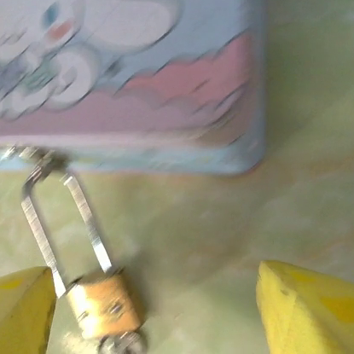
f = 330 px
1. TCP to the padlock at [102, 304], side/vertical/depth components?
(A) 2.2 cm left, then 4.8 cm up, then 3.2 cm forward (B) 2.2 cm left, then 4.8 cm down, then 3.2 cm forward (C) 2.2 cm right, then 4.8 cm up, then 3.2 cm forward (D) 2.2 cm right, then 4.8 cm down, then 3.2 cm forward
B
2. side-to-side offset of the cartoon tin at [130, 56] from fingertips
0.7 cm left
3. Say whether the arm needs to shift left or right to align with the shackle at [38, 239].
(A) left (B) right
A
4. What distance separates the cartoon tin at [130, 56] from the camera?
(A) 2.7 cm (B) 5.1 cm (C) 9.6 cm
C
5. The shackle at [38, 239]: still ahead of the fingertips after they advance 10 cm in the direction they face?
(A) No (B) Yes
A
